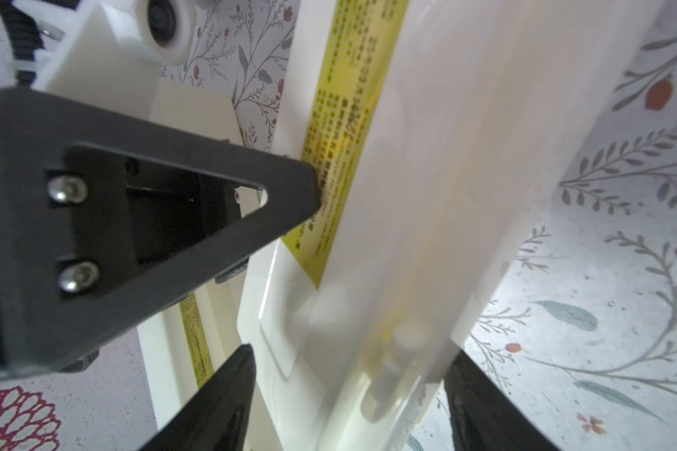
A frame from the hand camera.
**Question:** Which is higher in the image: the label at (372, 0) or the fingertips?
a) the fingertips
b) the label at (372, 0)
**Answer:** b)

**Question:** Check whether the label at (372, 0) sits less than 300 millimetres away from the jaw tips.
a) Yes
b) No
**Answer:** a)

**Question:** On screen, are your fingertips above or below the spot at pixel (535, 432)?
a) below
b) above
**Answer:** b)

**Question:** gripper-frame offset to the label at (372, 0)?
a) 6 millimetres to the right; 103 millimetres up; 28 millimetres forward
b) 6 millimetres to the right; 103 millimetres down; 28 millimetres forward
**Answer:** a)

